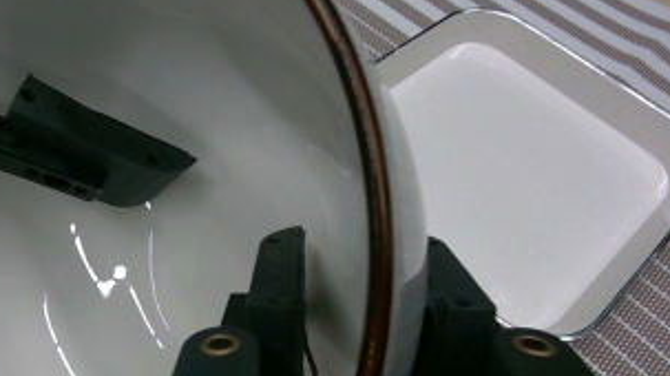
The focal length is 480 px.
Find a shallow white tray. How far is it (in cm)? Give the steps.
Location: (567, 171)
Edge pixels: (390, 55), (642, 264)
Span in pixels = √((642 − 390)² + (264 − 55)²) = 327 px
True span ≈ 15.0 cm
Depth = focal length × true span ÷ span in pixels = 480 × 15.0 ÷ 327 = 22.0 cm
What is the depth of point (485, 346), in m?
0.072
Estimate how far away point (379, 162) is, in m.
0.068
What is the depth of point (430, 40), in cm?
25.9
